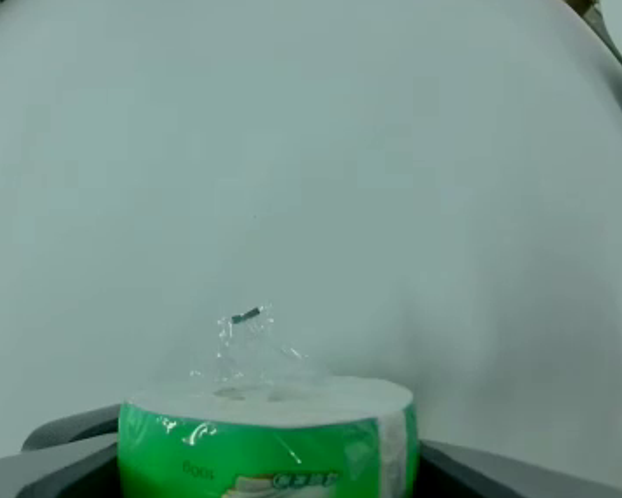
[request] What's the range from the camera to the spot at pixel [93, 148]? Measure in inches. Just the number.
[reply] 7.3
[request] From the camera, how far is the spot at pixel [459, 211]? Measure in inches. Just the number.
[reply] 7.3
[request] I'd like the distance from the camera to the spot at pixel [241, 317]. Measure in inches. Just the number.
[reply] 5.9
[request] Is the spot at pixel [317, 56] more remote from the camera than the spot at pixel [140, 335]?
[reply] yes
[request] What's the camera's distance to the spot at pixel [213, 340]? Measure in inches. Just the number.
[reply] 5.7
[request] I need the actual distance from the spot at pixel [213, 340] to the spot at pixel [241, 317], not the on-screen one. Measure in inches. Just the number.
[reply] 0.9
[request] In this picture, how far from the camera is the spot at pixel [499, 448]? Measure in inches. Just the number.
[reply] 5.3
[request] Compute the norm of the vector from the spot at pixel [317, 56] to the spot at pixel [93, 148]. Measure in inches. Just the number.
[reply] 8.5
